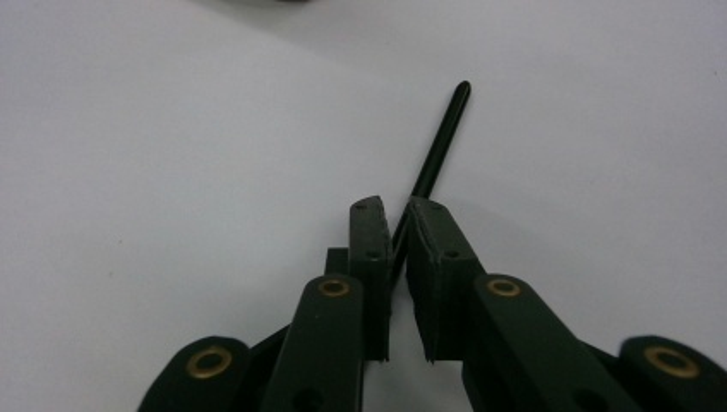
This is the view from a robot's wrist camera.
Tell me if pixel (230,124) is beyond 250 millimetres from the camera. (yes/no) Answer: no
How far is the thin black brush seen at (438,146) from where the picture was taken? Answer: ~124 millimetres
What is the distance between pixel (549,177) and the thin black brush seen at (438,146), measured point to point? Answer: ~38 millimetres
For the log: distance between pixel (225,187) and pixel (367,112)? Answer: ~54 millimetres
